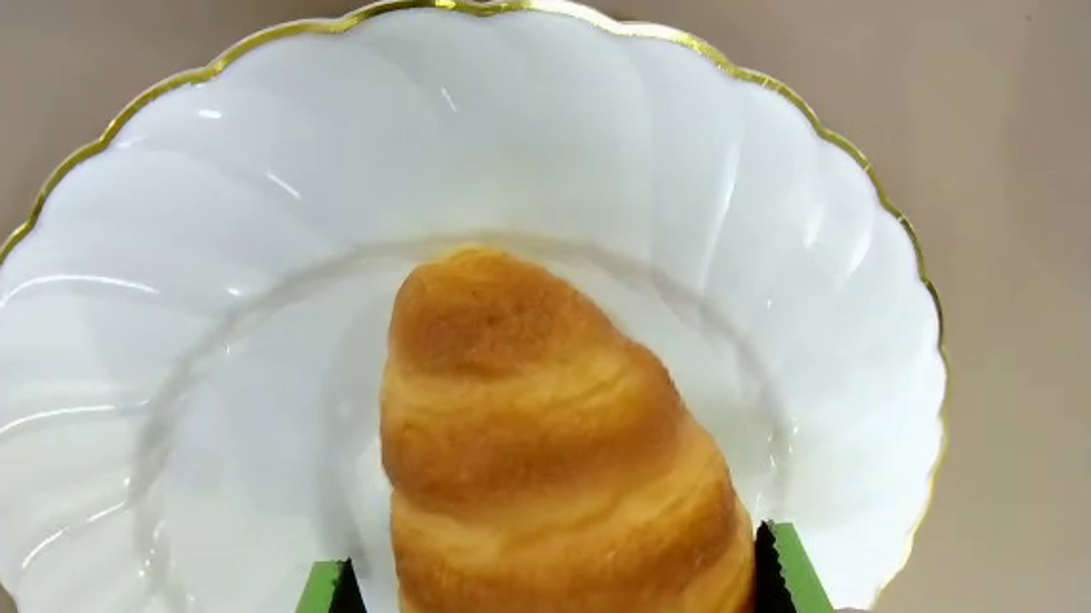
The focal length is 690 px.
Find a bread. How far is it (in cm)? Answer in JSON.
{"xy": [545, 491], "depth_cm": 10.1}
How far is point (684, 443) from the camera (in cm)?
11.3
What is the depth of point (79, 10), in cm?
9.0
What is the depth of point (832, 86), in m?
0.11
